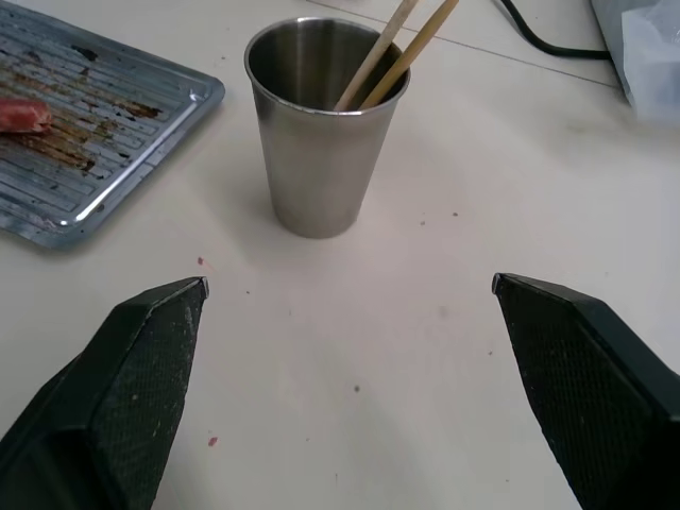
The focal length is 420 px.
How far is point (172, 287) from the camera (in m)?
0.090
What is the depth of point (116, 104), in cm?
25.7
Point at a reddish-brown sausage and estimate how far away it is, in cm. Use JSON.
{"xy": [22, 116], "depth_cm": 22.7}
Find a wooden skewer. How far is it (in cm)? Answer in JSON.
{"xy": [400, 16], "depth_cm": 16.8}
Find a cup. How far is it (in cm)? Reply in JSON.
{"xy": [322, 151], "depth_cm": 17.3}
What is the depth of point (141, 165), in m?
0.231
